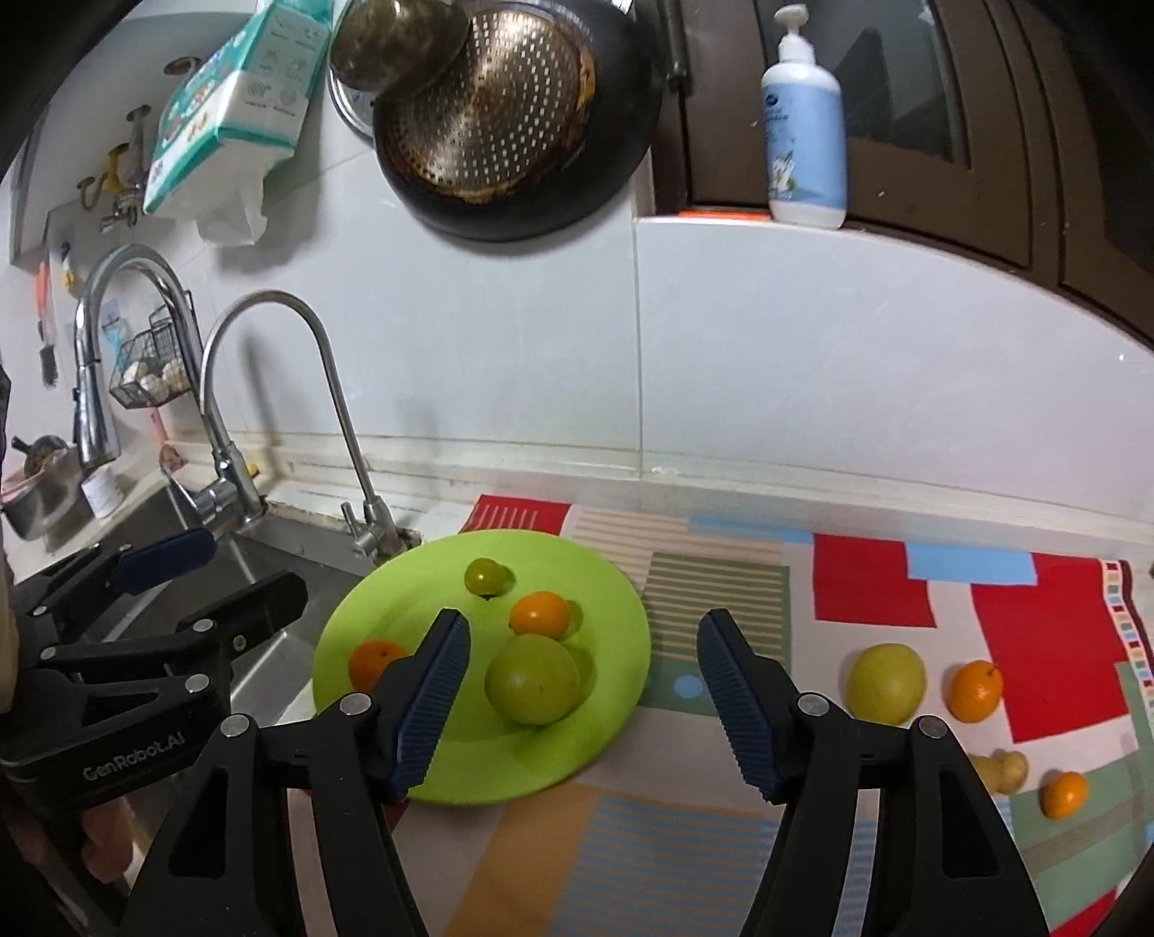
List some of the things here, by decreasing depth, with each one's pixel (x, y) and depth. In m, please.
1. silver faucet: [378, 538]; 0.366 m
2. small green fruit: [485, 578]; 0.302 m
3. stainless steel sink: [267, 678]; 0.270 m
4. orange fruit: [545, 613]; 0.268 m
5. orange fruit: [368, 661]; 0.223 m
6. green plate: [480, 757]; 0.202 m
7. green pear: [886, 684]; 0.180 m

